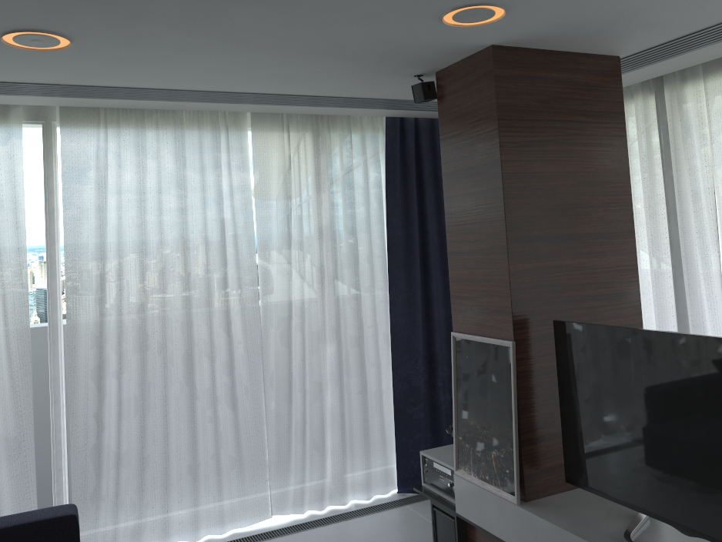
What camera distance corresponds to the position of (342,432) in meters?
4.54

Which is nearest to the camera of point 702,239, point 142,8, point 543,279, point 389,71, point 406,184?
point 142,8

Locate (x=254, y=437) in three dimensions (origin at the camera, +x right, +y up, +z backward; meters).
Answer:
(-0.66, -1.02, -4.31)

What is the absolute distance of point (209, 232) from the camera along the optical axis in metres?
4.19

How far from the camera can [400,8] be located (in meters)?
2.48

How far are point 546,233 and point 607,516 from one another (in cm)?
121

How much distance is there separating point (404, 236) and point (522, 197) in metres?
1.72

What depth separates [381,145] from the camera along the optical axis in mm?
4689

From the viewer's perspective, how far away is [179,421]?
4.15 metres

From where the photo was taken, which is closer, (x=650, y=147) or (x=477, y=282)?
(x=477, y=282)

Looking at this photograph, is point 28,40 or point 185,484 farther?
point 185,484

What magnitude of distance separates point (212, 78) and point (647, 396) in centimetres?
243

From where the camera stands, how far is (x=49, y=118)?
153 inches

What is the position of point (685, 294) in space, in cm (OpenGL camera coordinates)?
(191, -14, -403)

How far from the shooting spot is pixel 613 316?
10.9 feet

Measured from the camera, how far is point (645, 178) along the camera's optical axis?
4.12m

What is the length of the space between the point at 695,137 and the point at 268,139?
2.57 m

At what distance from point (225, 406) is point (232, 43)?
2.31 metres

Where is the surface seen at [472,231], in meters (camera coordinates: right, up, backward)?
(0.54, 0.19, -3.29)

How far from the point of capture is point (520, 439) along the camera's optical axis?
309cm

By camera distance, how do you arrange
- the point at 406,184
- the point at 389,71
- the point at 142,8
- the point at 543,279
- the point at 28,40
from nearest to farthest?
the point at 142,8
the point at 28,40
the point at 543,279
the point at 389,71
the point at 406,184

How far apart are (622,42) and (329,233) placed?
2.17m

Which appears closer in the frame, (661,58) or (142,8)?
(142,8)
